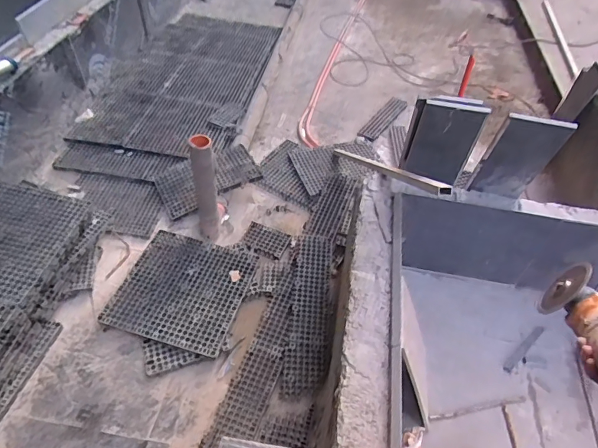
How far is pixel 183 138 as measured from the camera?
2.340m

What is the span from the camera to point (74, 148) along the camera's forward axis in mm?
2238

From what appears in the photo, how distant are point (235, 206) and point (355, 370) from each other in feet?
3.911

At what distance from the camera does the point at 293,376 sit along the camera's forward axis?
60.86 inches

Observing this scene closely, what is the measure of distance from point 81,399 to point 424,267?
132.4cm

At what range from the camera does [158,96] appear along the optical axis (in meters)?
2.534

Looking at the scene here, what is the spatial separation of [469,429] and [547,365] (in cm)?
37.5

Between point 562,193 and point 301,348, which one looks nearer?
point 301,348

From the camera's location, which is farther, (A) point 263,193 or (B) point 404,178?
(A) point 263,193

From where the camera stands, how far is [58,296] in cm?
165.0

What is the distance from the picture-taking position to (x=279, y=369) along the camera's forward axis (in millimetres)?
1563

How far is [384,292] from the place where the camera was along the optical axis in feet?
3.999

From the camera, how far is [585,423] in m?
1.323

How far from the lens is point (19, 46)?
1.993 metres

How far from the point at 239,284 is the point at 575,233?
1.221 meters

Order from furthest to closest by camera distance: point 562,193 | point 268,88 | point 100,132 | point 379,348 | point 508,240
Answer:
point 268,88 > point 100,132 > point 562,193 > point 508,240 > point 379,348

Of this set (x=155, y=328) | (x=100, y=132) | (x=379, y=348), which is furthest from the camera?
(x=100, y=132)

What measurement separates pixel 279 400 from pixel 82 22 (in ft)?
7.081

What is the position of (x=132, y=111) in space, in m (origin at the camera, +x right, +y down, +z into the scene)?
(-0.942, -0.641, 2.450)

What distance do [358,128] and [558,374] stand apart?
165.2 cm

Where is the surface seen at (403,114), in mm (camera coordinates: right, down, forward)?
(616, -651, 2556)

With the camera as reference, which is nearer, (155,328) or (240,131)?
(155,328)

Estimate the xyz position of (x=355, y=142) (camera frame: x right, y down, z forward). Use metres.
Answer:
(0.316, -0.458, 2.420)
